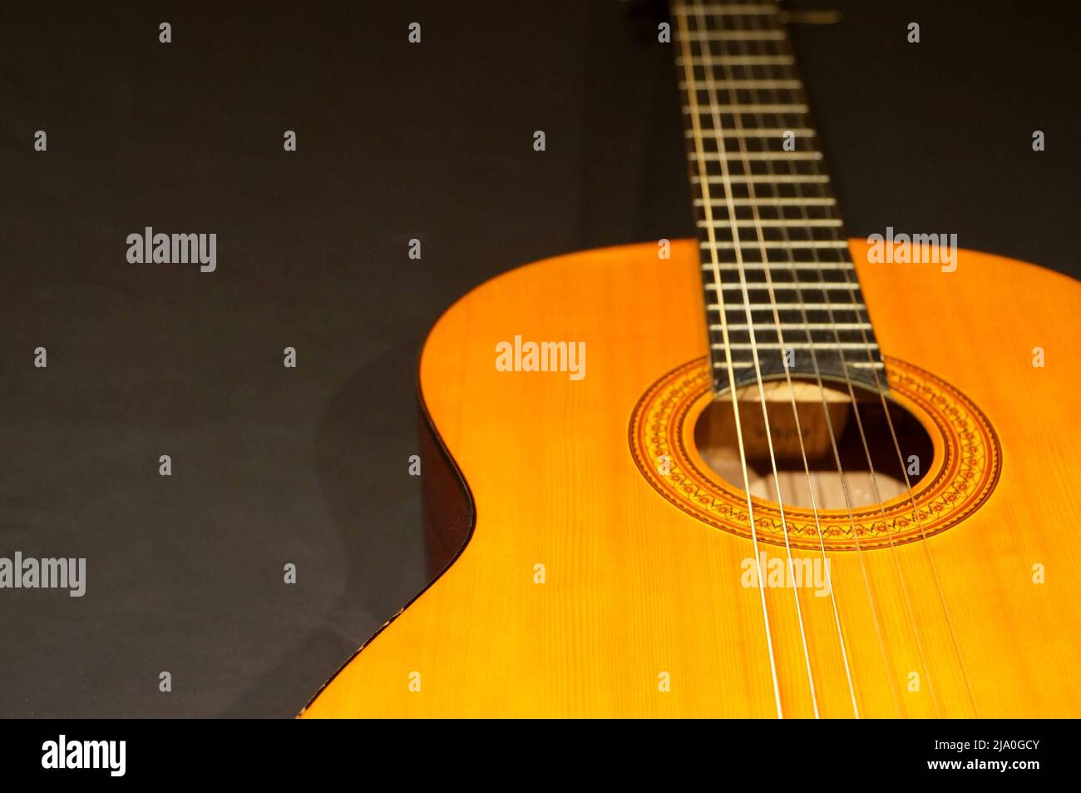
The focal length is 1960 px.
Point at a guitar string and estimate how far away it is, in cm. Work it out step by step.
Pixel: (930, 556)
Opposite edges: (875, 374), (979, 716)
Apparent size = √((979 - 875)² + (716 - 374)²) = 357 px
Physical size ≈ 13.5 cm
Depth = focal length · physical size / apparent size = 1960 · 13.5 / 357 = 74.1 cm
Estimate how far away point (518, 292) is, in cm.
91.8
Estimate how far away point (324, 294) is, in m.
1.101
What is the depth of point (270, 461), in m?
1.018
